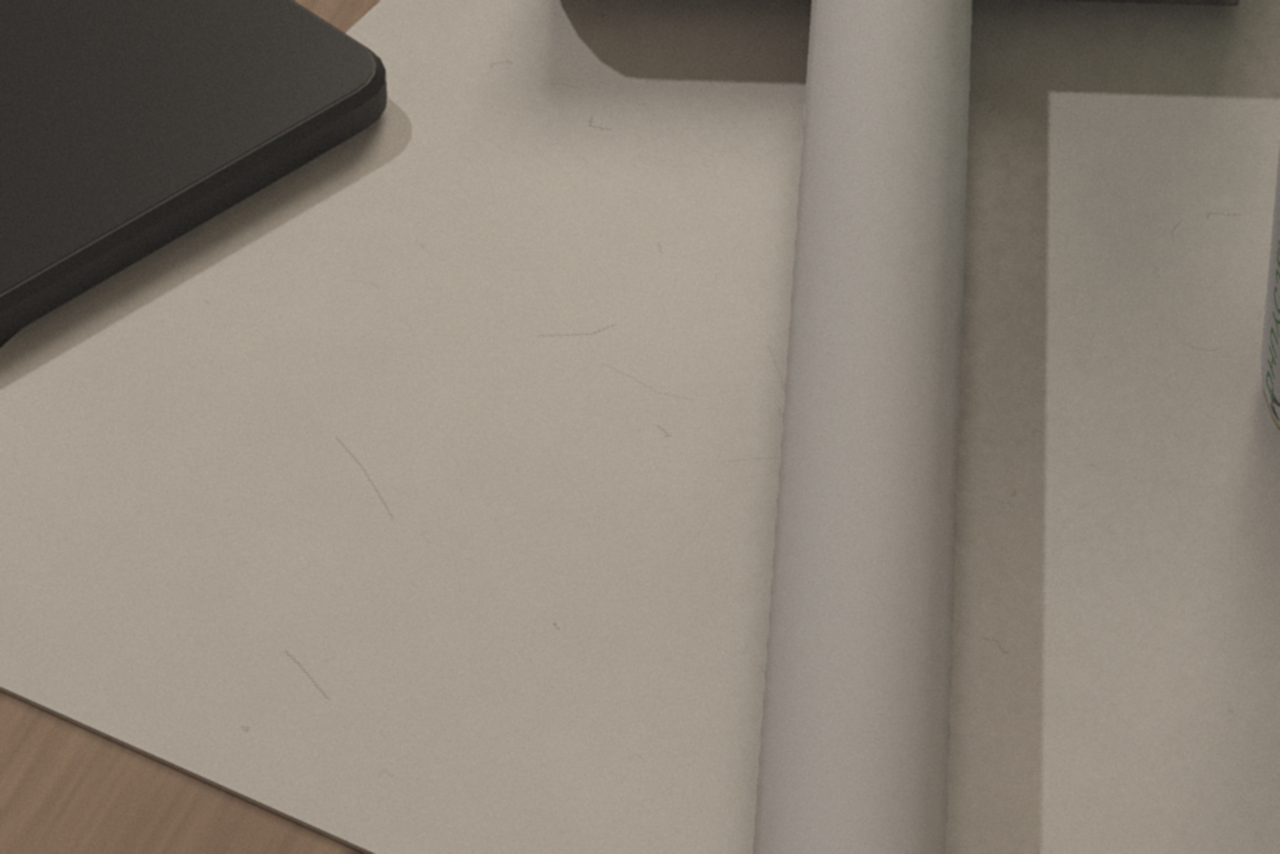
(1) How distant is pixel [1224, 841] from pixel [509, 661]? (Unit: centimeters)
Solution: 10.2 cm
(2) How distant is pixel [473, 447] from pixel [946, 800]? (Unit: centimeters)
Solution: 10.9 cm
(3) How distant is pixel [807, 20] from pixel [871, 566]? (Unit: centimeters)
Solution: 15.9 cm
